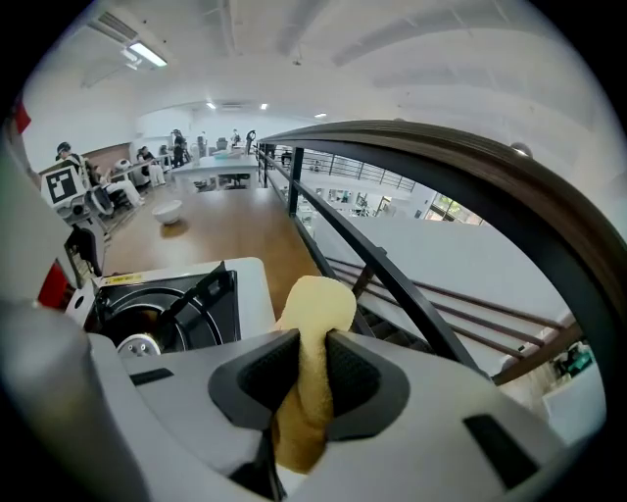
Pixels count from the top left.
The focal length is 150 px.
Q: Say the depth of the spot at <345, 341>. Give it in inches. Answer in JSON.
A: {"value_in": 3}
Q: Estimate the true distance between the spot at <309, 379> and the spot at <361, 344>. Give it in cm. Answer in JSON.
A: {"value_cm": 6}
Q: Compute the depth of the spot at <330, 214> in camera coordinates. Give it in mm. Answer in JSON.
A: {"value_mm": 404}
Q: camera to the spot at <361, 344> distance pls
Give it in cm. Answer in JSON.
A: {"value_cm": 8}
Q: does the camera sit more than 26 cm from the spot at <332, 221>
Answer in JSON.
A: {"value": true}
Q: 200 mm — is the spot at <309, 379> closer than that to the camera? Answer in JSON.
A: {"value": true}
